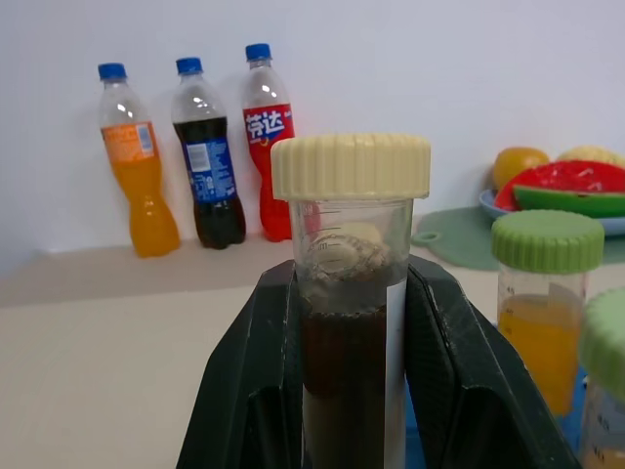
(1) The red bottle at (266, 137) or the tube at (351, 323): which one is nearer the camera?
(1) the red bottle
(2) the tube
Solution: (2)
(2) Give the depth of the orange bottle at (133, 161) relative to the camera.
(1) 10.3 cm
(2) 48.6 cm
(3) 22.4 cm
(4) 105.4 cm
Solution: (2)
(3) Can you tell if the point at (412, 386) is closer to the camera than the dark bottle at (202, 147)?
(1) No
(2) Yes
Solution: (2)
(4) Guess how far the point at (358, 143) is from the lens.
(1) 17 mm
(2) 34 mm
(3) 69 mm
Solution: (3)
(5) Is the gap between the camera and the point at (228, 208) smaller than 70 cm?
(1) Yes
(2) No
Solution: (1)
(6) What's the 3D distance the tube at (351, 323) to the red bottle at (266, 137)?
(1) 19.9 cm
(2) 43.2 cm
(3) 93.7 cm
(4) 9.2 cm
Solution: (2)
